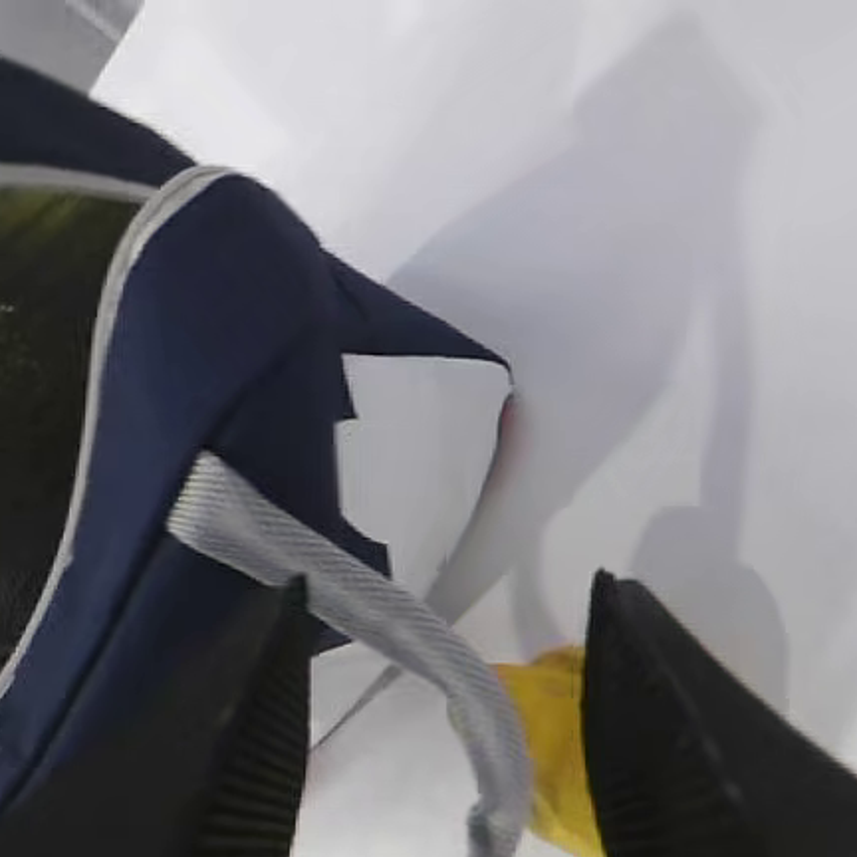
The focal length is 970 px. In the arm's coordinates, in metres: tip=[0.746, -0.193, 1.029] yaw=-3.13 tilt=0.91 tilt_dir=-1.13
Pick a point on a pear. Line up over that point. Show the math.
Pear: pixel (550, 746)
Going straight down, the gripper lands at: (766, 749)
Error right in the picture ≈ -0.049 m
Error up in the picture ≈ 0.000 m
Picture right, in the arm's axes = (cos(yaw), sin(yaw)) = (cos(-3.13), sin(-3.13)) = (-1.000, -0.012)
Picture up, in the arm's axes = (-sin(yaw), cos(yaw)) = (0.012, -1.000)
Move = error right · picture right + error up · picture up = -0.049 · (-1.000, -0.012) + 0.000 · (0.012, -1.000) = (0.049, 0.001) m
Goal = tip + move = (0.746, -0.193) + (0.049, 0.001) = (0.795, -0.192) m
Distance to move = √(0.049² + 0.001²) = 0.049 m
Lined up before the move (within 0.02 m)? 0.049 ≥ 0.02, so no
